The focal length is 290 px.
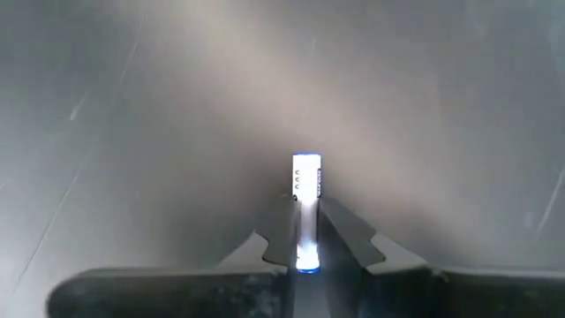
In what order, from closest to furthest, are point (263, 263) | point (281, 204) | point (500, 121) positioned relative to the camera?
point (263, 263), point (281, 204), point (500, 121)

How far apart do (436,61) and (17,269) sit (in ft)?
0.619

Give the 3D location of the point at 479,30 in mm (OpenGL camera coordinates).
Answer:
(80, 53, -115)

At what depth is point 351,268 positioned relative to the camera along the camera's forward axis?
0.067 metres

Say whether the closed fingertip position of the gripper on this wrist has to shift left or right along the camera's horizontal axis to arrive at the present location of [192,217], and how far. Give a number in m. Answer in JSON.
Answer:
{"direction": "left", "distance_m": 0.046}

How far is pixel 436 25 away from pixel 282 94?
0.226 ft

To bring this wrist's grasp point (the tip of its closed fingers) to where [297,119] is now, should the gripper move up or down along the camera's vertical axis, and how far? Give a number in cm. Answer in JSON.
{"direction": "up", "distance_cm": 3.5}

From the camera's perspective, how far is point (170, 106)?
0.119m

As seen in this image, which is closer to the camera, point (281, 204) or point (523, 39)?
point (281, 204)

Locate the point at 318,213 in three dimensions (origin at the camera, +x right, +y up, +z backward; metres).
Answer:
(0.012, -0.017, -0.095)

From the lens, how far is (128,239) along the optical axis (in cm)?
11.4

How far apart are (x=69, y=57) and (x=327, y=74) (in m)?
0.111

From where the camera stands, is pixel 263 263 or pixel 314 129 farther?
pixel 314 129

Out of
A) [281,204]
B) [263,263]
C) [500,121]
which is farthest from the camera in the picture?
[500,121]

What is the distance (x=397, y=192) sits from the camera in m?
0.111

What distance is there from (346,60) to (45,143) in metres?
0.130

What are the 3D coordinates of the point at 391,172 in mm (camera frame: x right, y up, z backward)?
(43, -5, -112)

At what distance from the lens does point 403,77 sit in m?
0.115

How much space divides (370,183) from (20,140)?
146 mm

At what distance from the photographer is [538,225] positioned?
0.351ft

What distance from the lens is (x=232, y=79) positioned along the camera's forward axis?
11.9cm

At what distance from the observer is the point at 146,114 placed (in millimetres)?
119

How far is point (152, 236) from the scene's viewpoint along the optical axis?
0.373ft

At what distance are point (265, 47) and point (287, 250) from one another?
8.8cm

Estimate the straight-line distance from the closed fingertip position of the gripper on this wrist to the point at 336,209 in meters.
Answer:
0.023

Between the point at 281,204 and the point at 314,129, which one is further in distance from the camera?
the point at 314,129

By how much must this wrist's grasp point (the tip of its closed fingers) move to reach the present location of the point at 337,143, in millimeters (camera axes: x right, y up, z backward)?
(12, 25, -5)
